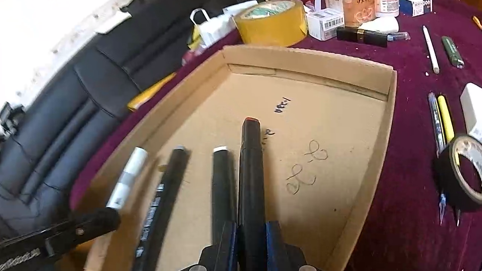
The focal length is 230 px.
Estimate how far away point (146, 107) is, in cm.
31.4
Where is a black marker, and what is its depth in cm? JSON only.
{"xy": [251, 199], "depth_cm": 13.2}
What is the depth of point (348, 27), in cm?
26.2
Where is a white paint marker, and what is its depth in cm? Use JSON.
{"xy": [92, 267], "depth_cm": 13.4}
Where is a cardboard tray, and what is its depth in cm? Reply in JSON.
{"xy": [326, 142], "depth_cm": 17.7}
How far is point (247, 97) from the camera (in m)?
0.240
